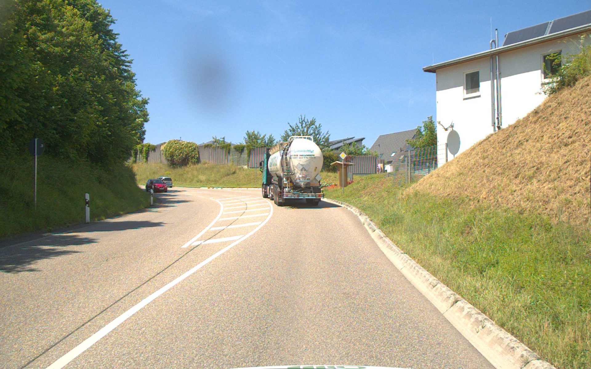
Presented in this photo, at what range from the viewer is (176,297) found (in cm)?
671

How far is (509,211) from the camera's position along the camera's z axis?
369 inches

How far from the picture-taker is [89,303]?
20.9 ft

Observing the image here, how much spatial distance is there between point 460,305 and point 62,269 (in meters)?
6.78

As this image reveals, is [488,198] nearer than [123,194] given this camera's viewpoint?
Yes

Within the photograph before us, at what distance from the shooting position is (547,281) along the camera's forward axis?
6252 millimetres

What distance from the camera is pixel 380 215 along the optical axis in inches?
688

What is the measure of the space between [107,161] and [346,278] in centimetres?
2544

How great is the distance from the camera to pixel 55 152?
24.2m

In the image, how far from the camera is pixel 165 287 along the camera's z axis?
7.43 metres

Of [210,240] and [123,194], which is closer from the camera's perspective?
[210,240]

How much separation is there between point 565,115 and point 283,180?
17643 mm

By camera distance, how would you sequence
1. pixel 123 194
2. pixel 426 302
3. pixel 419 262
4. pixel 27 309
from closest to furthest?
pixel 27 309, pixel 426 302, pixel 419 262, pixel 123 194

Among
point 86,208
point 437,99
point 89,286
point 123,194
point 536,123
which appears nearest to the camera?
point 89,286

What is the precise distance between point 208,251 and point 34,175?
11.7 metres

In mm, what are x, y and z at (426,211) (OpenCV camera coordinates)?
(3626, 814, 14291)

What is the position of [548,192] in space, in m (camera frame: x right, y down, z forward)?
(4.46, 0.19, 8.94)

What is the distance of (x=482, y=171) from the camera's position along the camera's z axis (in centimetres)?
1321

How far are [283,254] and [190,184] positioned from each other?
6957cm

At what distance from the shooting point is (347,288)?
24.5 ft

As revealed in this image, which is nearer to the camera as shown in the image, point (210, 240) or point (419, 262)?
point (419, 262)

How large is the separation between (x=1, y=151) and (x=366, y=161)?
2357 inches

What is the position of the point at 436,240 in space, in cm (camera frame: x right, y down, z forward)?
(271, 110, 985)
